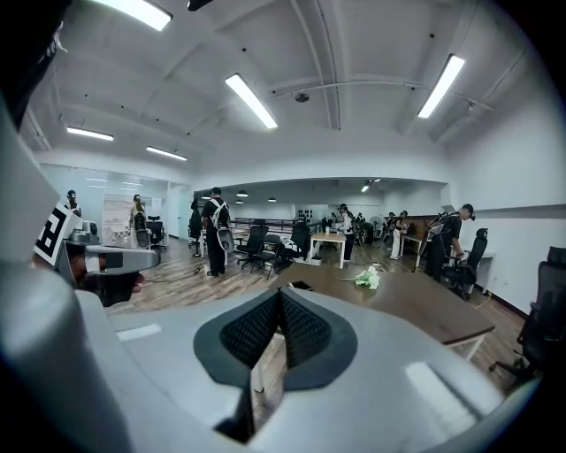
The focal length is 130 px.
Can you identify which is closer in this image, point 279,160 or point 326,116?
point 326,116

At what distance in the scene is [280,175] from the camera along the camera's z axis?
128.31 inches

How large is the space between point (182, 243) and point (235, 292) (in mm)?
3987

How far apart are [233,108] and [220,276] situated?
364.2 centimetres

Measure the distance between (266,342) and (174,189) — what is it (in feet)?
21.04

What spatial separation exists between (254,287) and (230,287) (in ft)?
1.31

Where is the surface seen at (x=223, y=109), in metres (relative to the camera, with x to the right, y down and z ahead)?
(-1.343, -2.629, 2.384)

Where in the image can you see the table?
[407,306]

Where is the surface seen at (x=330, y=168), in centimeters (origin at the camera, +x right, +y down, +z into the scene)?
(110.4, -124.1, 281.2)

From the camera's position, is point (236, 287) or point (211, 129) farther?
point (211, 129)

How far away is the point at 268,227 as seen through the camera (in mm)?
3284

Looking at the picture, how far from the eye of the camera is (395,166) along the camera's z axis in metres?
2.27

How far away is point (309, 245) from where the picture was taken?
121.90 inches

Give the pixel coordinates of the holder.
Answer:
(302, 285)

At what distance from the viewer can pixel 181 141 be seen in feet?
10.72

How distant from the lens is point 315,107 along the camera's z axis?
7.325 ft

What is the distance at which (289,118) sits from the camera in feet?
8.67

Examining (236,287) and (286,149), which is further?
(286,149)

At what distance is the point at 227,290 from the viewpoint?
1900 mm
